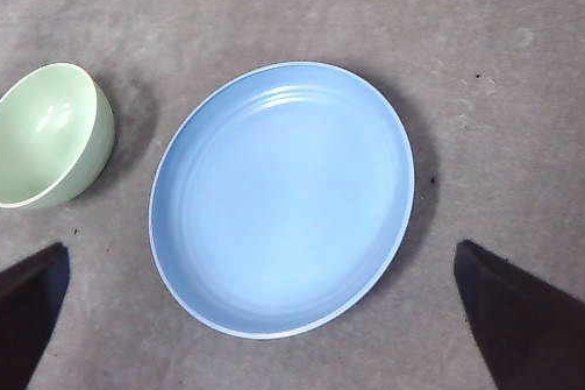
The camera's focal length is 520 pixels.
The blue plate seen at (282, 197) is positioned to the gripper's right.
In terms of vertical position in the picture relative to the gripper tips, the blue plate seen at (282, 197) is further up.
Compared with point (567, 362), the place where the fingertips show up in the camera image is higher.
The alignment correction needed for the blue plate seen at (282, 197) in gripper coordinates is 1 inch to the right and 4 inches down.
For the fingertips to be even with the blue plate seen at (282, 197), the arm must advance 9 inches.
